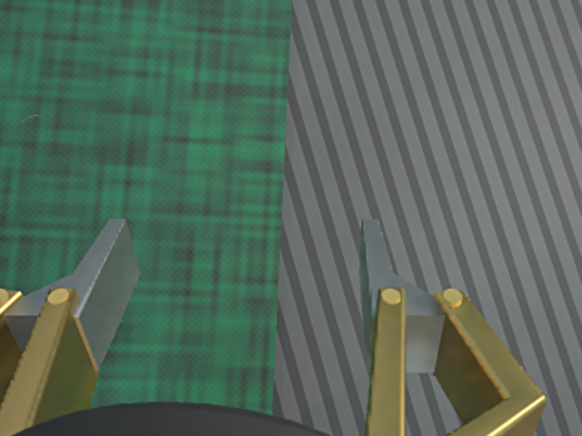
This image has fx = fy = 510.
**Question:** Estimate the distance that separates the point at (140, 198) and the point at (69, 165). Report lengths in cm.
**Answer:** 3.2 centimeters

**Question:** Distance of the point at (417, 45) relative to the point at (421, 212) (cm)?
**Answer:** 7.8 centimeters

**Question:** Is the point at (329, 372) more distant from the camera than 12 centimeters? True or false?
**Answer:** true

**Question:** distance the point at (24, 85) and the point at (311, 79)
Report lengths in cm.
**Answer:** 12.2 centimeters

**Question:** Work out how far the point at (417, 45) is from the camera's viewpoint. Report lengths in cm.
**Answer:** 23.0 centimeters

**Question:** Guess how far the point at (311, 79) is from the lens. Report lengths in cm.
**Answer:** 22.7 centimeters

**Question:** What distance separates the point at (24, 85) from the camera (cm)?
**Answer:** 22.0 centimeters

